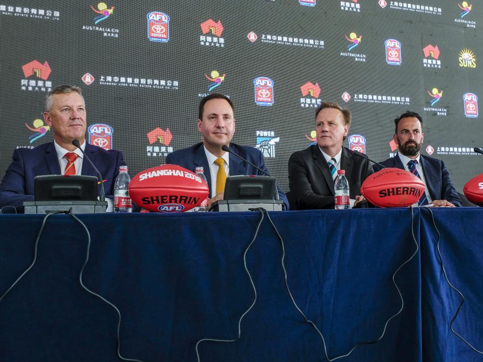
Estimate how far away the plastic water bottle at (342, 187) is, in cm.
183.2
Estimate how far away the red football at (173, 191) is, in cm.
115.5
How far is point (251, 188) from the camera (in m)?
1.238
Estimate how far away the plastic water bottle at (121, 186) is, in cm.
159.3
